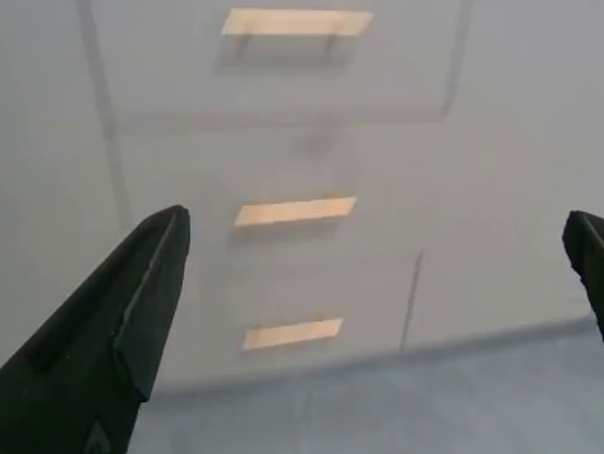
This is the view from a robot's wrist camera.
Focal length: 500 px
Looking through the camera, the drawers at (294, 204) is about 62.7 cm away.
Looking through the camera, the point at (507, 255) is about 77.5 cm away.
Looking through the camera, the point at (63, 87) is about 50.3 cm away.
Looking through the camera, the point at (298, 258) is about 67.3 cm away.
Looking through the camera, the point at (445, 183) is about 67.0 cm away.
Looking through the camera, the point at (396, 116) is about 60.1 cm away.
